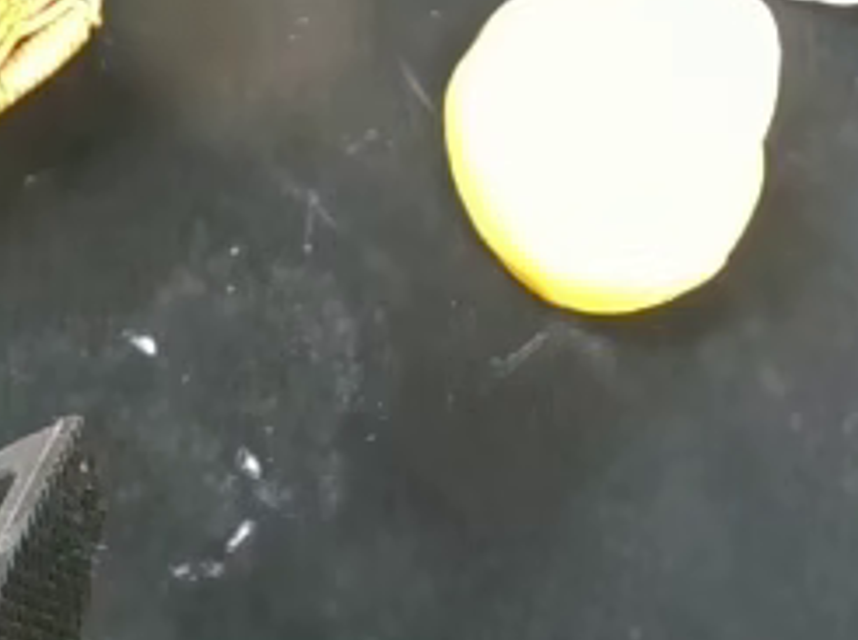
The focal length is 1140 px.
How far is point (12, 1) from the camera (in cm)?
24.4
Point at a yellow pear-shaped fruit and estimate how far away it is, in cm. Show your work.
Location: (607, 110)
Edge pixels: (446, 143), (761, 143)
Apparent size = 761 - 446 = 315 px
True size ≈ 6.8 cm
Distance = focal length * true size / apparent size = 1140 * 6.8 / 315 = 24.6 cm
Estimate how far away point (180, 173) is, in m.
0.267
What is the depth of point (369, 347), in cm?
26.1
